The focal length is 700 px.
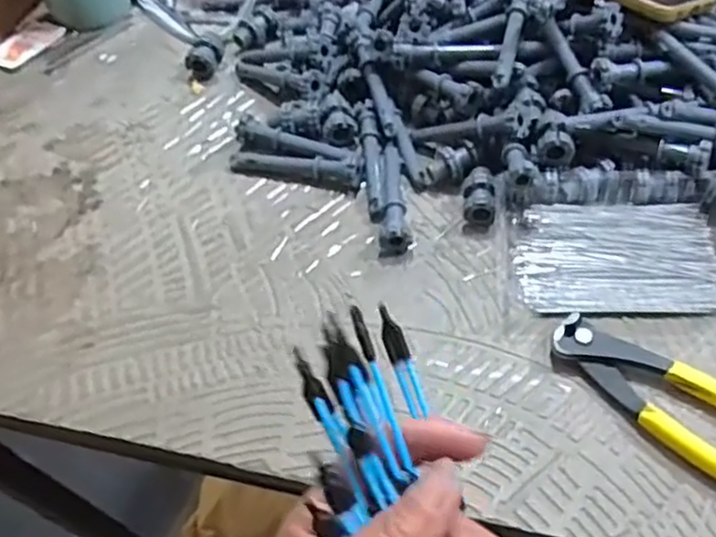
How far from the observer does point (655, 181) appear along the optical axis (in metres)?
0.422

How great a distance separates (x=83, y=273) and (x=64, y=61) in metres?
0.232

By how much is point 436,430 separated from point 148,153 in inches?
14.40

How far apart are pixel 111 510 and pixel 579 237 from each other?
3.361 ft

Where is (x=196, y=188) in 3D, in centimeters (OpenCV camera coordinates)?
(-10.8, -5.4, 50.1)

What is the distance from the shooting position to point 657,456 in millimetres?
338

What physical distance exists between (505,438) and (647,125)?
216 millimetres

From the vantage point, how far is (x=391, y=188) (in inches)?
18.20

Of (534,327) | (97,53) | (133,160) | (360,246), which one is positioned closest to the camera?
(534,327)

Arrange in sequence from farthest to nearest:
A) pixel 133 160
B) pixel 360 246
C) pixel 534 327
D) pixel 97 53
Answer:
pixel 97 53 > pixel 133 160 > pixel 360 246 > pixel 534 327

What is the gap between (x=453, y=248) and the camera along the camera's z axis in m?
0.440

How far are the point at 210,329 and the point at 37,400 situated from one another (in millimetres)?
97

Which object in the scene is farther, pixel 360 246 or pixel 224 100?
pixel 224 100

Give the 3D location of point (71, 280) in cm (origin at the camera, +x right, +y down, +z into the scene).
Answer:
(-17.4, 0.8, 46.3)

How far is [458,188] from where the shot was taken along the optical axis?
46.2 cm

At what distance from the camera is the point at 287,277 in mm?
443

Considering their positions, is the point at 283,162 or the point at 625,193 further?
the point at 283,162

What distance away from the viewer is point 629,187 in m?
0.430

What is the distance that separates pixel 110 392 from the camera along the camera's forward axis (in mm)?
411

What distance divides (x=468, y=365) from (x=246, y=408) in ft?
0.409

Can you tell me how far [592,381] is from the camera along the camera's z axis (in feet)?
1.203

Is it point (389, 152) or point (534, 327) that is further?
point (389, 152)

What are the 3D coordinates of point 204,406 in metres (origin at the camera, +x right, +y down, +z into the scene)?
(-0.082, 0.076, 0.398)
